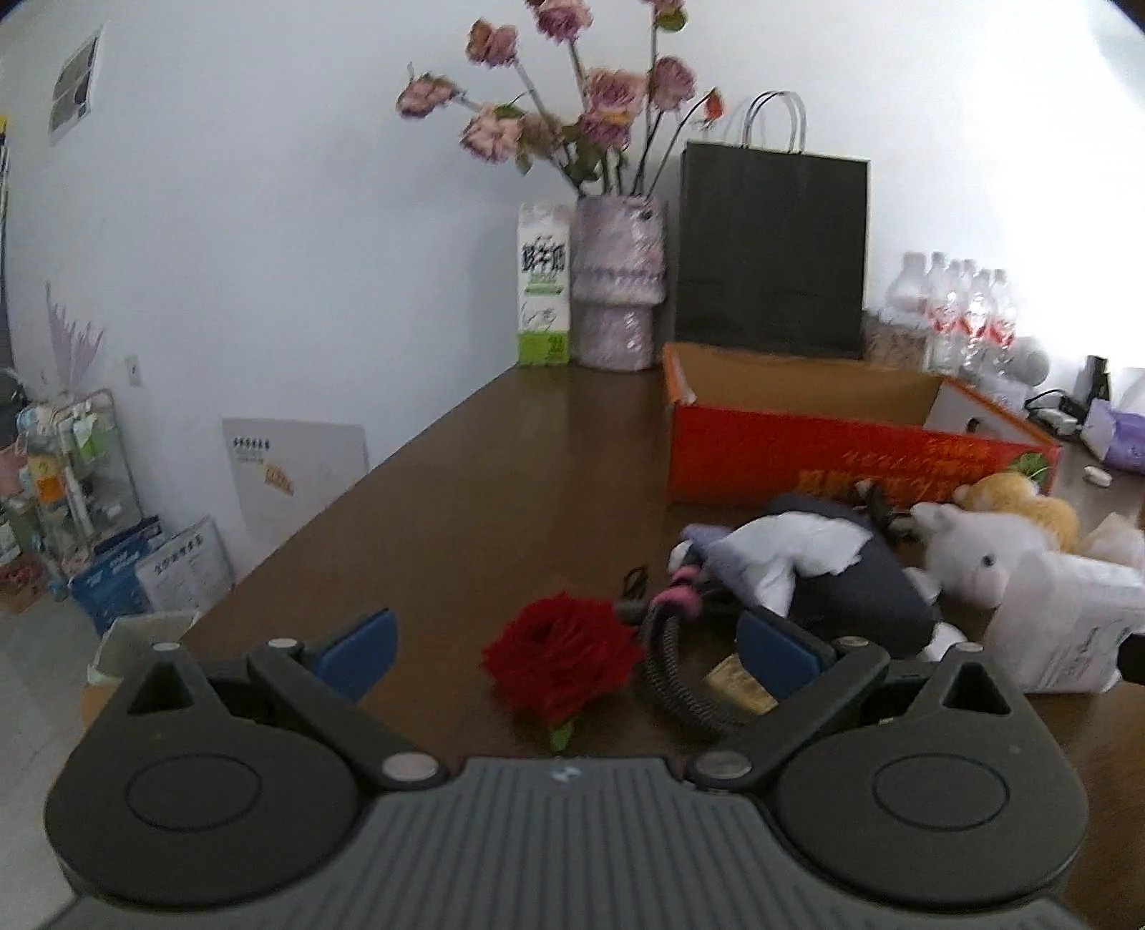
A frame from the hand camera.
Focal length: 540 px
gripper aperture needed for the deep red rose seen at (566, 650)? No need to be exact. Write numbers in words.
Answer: fifty-three millimetres
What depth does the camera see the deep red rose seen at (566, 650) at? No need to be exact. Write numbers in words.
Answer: one hundred eighty-seven millimetres
